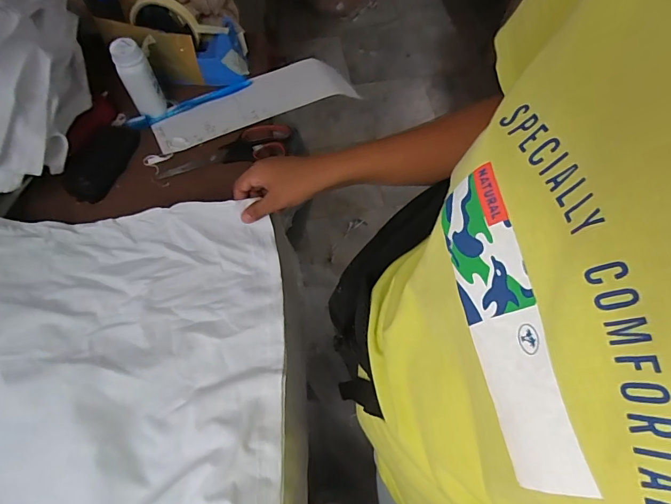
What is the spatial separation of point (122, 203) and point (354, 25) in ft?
5.226

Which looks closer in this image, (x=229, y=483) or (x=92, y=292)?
(x=229, y=483)

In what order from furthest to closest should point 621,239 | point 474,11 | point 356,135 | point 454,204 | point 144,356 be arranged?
1. point 474,11
2. point 356,135
3. point 144,356
4. point 454,204
5. point 621,239

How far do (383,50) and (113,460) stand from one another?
5.731ft

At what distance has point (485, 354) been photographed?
0.202 meters

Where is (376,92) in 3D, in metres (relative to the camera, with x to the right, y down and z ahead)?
(0.165, -0.637, 1.633)

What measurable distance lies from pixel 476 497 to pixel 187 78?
0.602 m

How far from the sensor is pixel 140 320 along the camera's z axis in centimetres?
44.8

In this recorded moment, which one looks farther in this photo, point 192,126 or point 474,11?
point 474,11

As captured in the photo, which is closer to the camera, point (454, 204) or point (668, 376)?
point (668, 376)

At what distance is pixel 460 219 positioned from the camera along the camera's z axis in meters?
0.223

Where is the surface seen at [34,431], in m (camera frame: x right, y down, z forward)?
(-0.286, 0.170, 0.389)

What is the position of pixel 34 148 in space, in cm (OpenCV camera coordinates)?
(-32.3, -11.1, 43.9)

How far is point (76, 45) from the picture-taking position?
52.4cm

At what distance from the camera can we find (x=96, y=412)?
0.401m

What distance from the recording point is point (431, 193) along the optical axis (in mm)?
427

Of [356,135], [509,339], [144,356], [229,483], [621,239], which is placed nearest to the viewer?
[621,239]

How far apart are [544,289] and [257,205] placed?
0.351 meters

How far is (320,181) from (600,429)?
1.128 feet

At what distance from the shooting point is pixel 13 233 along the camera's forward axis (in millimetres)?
460

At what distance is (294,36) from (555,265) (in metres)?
1.797

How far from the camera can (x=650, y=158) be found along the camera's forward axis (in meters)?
0.156

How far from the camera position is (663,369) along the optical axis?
139 millimetres
